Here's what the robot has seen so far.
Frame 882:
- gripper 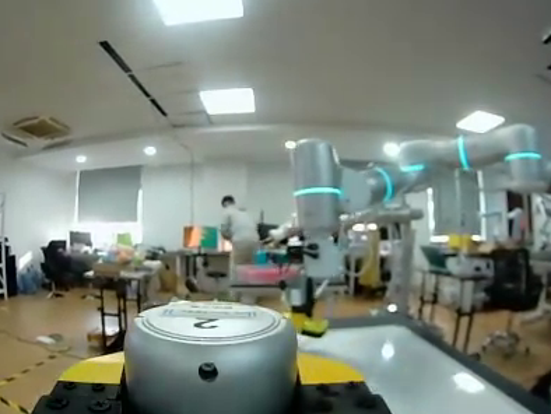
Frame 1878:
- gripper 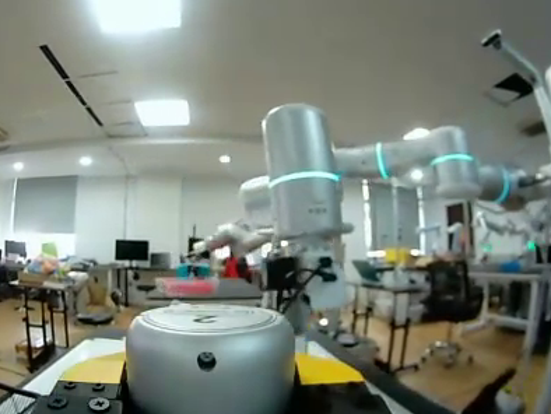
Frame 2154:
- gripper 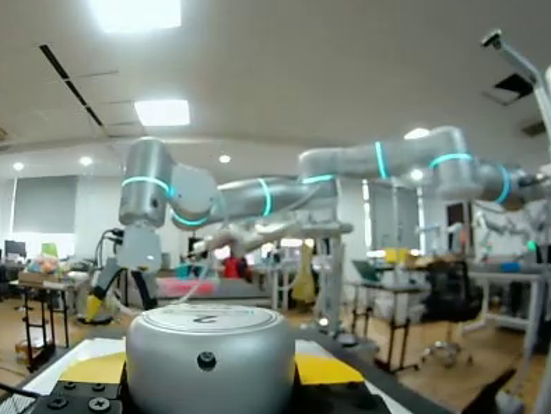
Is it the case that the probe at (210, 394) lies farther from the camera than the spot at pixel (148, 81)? Nope.
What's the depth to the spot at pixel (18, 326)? 2.34 meters.
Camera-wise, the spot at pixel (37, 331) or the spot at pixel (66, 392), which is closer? The spot at pixel (66, 392).
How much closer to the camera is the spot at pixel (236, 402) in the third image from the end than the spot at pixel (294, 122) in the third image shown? 3.74 meters.
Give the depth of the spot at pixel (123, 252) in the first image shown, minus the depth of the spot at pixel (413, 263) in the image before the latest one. -2.20 meters.
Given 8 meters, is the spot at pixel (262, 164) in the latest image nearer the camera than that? Yep.
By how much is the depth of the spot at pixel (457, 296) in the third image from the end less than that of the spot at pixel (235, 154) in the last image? 1.31 meters.
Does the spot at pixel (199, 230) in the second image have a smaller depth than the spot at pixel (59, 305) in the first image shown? Nope.
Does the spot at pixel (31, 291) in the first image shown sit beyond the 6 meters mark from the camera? Nope.
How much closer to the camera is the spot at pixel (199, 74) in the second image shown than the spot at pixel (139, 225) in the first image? 2.19 meters.
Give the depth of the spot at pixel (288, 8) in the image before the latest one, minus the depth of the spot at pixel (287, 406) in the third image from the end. 1.74 meters.
